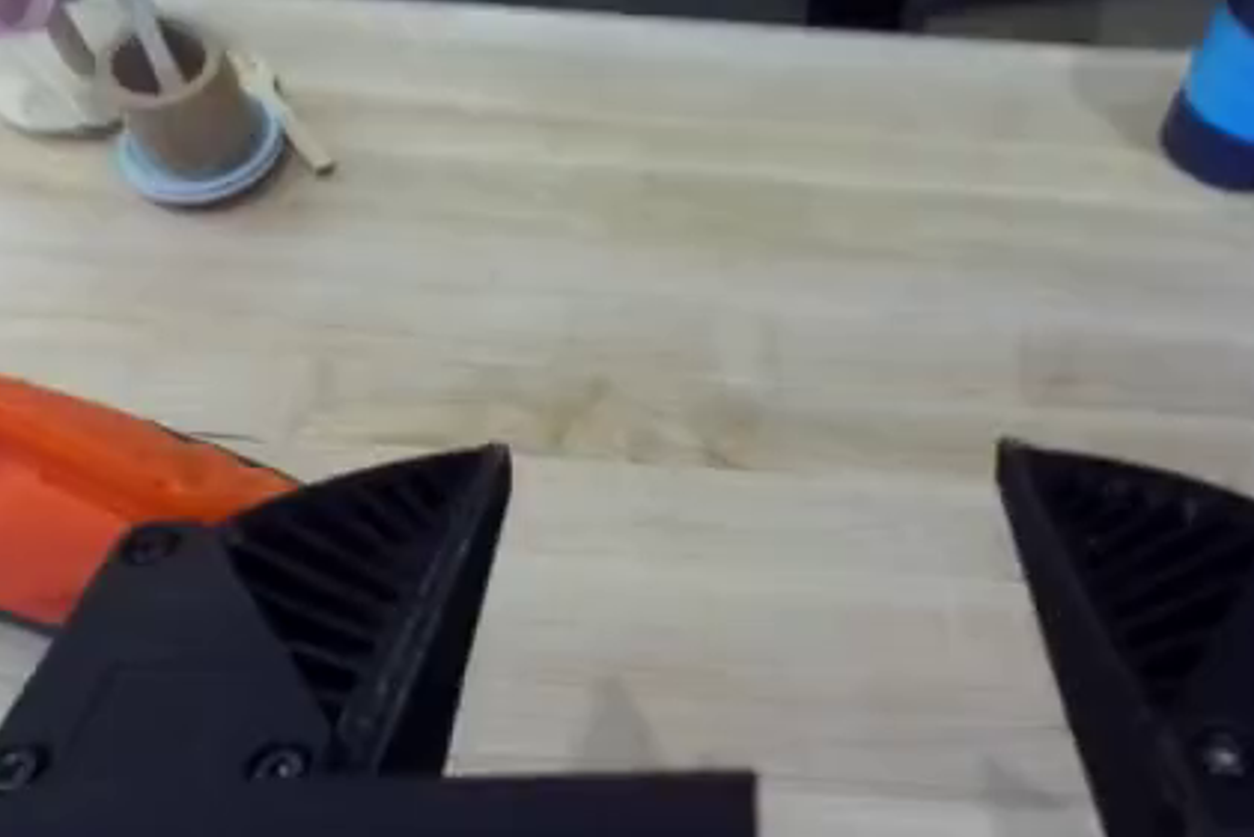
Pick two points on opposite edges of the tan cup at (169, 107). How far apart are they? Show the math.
Real size: about 5.5 cm
Edges: (134, 132), (230, 66)
Size in the image = sqrt((230 - 134)^2 + (132 - 66)^2) = 116 px
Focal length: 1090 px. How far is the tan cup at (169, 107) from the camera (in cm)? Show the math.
Depth = focal length * real size / size in the image = 1090 * 5.5 / 116 = 51.7 cm
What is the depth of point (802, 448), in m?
0.498
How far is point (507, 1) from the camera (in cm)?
205.9
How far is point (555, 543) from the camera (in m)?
0.465
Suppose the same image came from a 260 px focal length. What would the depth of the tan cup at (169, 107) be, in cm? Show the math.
Depth = focal length * real size / size in the image = 260 * 5.5 / 116 = 12.3 cm
